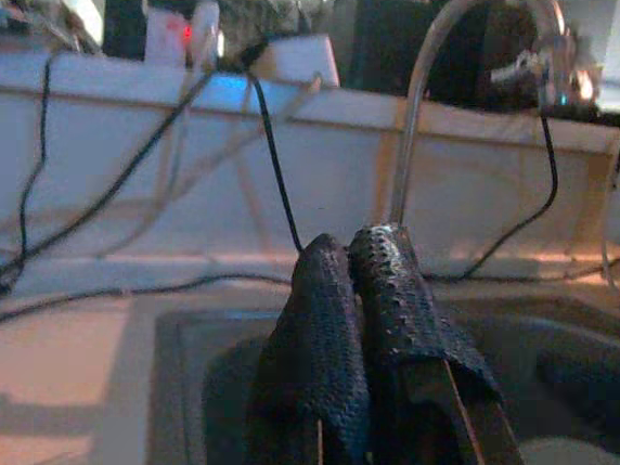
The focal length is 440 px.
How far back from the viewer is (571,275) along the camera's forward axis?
2.229 feet

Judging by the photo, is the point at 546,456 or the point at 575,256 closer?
the point at 546,456

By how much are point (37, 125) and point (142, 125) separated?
0.304 ft

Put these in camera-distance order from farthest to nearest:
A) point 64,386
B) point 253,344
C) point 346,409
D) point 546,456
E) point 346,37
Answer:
1. point 346,37
2. point 546,456
3. point 253,344
4. point 64,386
5. point 346,409

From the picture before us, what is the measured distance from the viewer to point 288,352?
0.06 metres

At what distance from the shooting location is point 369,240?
9.1 cm

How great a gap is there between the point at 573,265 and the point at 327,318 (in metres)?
0.74

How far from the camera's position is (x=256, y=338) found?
1.362 ft

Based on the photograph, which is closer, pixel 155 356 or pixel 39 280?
pixel 155 356

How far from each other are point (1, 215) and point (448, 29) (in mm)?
467

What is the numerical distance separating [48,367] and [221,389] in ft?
0.43

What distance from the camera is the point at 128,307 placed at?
43.7 cm

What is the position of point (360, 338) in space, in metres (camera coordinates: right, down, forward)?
(0.008, 0.016, 0.068)

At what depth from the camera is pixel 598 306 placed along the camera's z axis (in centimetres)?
58.4

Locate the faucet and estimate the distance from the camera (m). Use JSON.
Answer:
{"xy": [554, 66], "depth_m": 0.323}

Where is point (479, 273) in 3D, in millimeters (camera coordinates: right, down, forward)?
(243, 59, 625)

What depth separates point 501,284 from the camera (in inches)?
24.45

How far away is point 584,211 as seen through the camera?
26.51 inches
